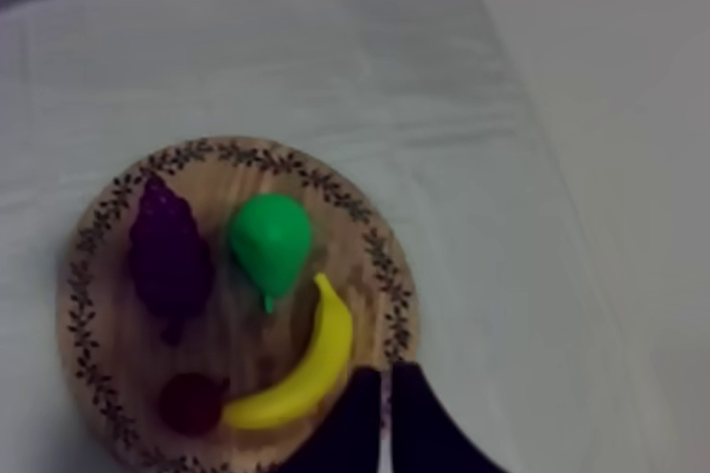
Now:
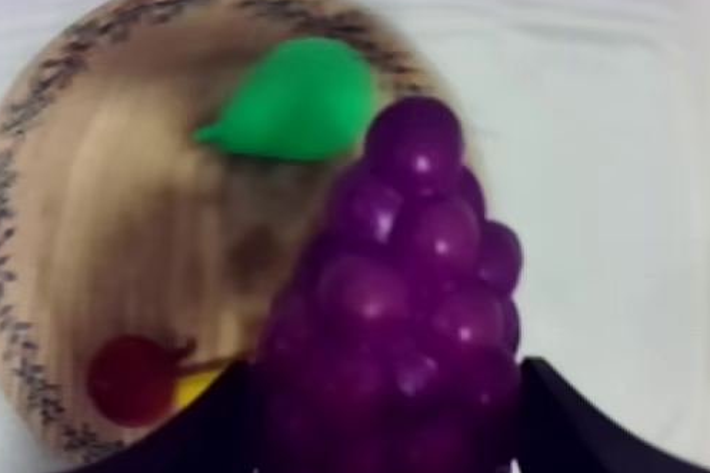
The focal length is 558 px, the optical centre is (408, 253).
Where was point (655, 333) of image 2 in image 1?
[558, 339]
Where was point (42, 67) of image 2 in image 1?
[96, 208]
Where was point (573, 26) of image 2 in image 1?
[444, 135]
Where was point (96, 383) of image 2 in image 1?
[161, 409]
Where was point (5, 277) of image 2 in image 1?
[85, 349]
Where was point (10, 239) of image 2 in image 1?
[87, 322]
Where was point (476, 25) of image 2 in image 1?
[375, 149]
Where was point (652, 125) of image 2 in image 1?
[518, 191]
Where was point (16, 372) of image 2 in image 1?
[97, 415]
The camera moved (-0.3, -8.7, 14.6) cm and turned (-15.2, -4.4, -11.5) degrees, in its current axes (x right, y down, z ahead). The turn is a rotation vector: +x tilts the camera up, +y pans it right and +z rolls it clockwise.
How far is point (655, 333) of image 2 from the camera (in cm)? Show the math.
In image 1: (558, 339)
Lens distortion: too large to triangulate
Depth by eye ≈ 40.1 cm
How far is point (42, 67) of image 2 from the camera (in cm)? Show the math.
In image 1: (96, 208)
Lens distortion: too large to triangulate
Depth by eye ≈ 23.7 cm
